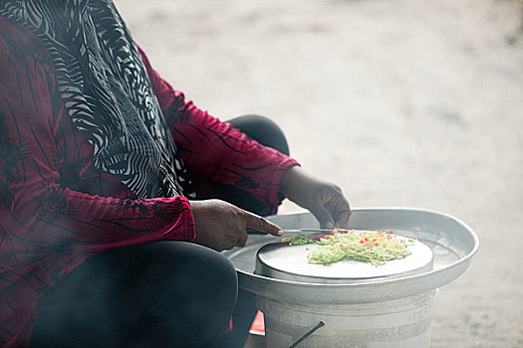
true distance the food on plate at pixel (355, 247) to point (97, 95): 2 feet
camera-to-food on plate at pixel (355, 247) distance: 6 feet
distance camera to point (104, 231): 5 feet
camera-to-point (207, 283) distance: 5 feet
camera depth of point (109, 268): 5 feet
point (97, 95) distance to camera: 5 feet
